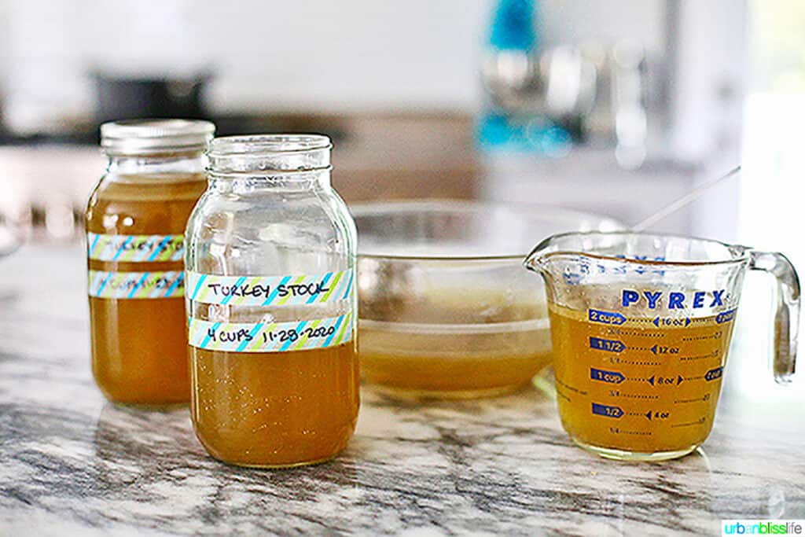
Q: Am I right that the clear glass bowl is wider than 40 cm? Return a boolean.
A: False
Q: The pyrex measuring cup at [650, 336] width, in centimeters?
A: Maybe 13.9 cm.
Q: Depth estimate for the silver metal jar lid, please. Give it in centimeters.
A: Depth: 101.9 cm.
